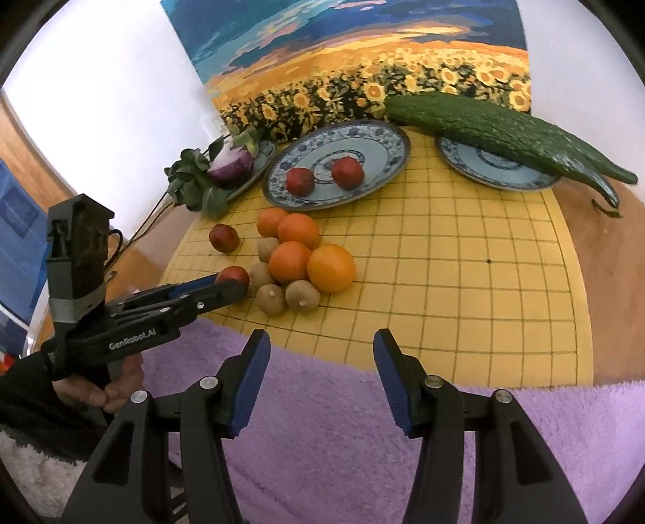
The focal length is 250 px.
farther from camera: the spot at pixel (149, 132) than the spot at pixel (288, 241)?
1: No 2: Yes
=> 2
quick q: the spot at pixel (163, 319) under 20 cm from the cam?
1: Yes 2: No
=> 1
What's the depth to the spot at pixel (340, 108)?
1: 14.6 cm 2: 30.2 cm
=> 2
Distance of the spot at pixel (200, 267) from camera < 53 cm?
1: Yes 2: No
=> 1
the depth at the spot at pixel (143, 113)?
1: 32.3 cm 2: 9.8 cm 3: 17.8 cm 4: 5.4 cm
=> 1
